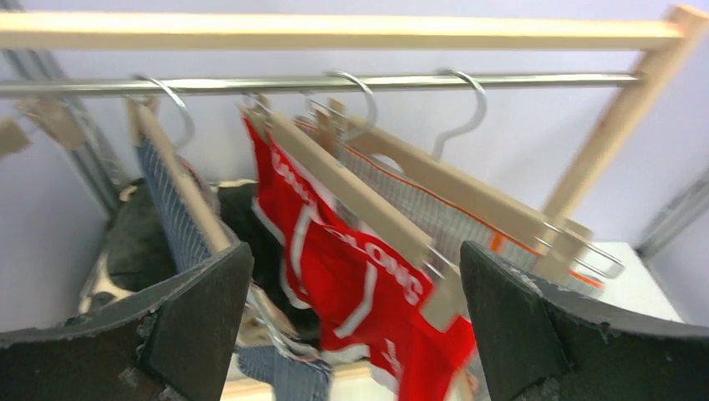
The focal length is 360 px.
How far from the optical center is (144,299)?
0.09m

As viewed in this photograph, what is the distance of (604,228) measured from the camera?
0.88 m

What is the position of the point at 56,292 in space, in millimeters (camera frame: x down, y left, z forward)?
(142, 459, 559)

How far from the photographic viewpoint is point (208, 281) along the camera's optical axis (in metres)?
0.11

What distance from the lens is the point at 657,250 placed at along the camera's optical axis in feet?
2.86

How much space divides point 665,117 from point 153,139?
83.1cm

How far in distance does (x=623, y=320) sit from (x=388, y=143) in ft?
0.84

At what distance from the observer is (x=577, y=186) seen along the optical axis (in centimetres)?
33.3

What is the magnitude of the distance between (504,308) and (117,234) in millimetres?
652

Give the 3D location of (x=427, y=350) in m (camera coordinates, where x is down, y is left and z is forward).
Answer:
(0.109, -0.053, 0.262)

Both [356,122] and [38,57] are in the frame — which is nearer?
[356,122]

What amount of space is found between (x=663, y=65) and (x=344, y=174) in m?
0.25

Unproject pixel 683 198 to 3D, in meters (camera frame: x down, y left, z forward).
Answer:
(-0.005, -0.737, 0.792)

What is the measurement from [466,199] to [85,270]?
655mm

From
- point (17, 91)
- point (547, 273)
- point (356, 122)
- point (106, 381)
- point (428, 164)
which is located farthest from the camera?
point (356, 122)

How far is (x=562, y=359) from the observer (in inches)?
2.83

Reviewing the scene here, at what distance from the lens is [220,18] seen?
18.1 centimetres

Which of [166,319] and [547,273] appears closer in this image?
[166,319]

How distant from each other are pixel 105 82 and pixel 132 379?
0.20 m

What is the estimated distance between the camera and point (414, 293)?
264mm

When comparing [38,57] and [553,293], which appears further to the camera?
[38,57]

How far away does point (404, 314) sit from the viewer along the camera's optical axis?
28.8 cm

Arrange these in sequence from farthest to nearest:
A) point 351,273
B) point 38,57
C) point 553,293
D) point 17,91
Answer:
point 38,57 → point 351,273 → point 17,91 → point 553,293
